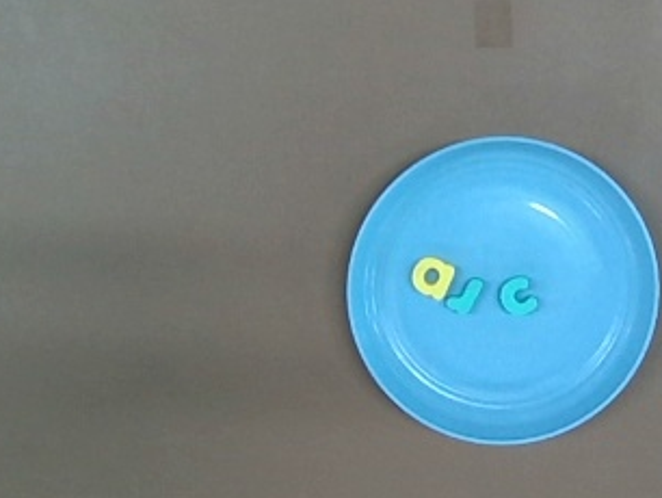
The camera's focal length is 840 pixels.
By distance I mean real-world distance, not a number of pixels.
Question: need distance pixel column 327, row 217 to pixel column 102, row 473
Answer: 236mm.

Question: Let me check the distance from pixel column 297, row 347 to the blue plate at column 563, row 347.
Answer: 177mm.

